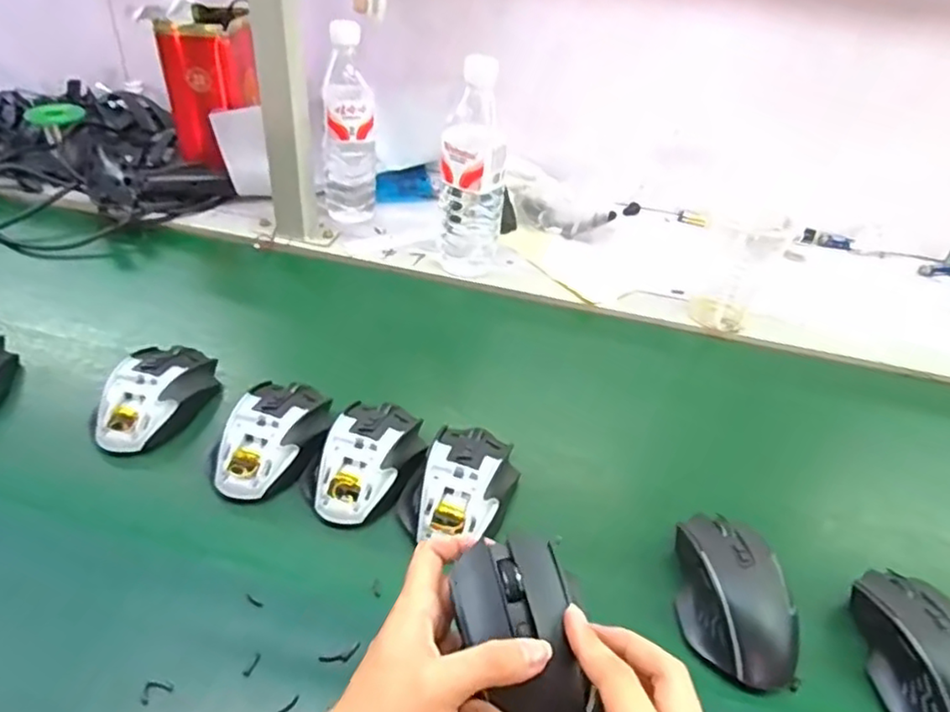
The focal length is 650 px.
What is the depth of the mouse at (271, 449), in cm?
50.3
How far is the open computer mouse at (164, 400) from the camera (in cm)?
53.4
